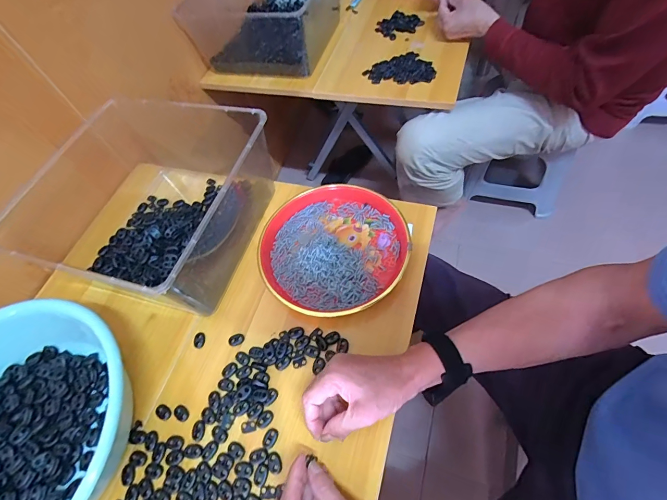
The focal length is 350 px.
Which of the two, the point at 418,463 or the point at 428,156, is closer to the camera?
the point at 428,156

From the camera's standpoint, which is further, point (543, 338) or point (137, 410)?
point (137, 410)

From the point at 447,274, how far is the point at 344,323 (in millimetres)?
228

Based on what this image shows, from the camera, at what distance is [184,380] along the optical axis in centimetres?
45.4

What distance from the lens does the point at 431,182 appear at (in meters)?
0.729

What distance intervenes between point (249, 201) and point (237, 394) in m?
0.294

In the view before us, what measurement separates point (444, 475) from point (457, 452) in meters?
0.057

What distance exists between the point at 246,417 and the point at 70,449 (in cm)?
21.1

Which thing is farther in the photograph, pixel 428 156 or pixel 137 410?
pixel 428 156

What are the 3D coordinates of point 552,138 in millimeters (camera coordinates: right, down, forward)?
(440, -223, 694)

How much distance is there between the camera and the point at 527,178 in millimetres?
1069

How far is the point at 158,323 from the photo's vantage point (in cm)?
50.3

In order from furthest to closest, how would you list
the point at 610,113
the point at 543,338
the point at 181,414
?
the point at 610,113, the point at 181,414, the point at 543,338

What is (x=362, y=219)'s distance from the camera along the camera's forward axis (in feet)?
1.783

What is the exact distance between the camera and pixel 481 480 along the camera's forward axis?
747 mm

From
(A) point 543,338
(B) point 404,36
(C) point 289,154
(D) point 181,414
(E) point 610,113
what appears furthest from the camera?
(C) point 289,154

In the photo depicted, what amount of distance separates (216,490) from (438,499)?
556 millimetres

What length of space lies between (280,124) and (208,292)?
0.778 m

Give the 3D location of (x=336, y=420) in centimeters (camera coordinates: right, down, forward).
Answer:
(0.4, 18.1, 36.8)

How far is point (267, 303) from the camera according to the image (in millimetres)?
489

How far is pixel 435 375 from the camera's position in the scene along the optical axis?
36.8 cm

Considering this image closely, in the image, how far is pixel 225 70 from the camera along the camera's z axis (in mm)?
762

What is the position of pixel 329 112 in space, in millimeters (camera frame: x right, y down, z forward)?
(-12, -437, 1101)
